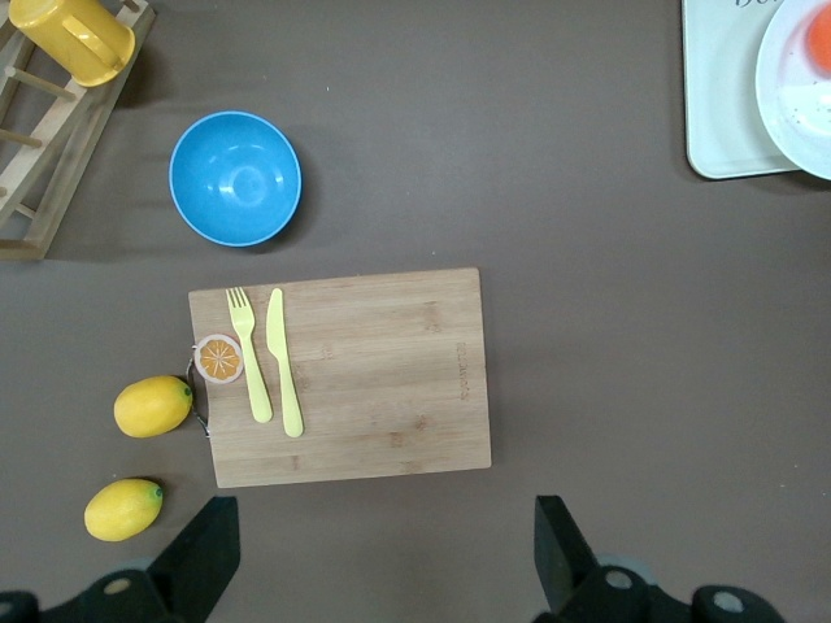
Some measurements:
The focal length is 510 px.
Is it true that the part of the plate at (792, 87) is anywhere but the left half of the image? yes
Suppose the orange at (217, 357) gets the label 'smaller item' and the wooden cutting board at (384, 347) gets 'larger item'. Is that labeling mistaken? no
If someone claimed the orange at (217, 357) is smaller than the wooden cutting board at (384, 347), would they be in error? no
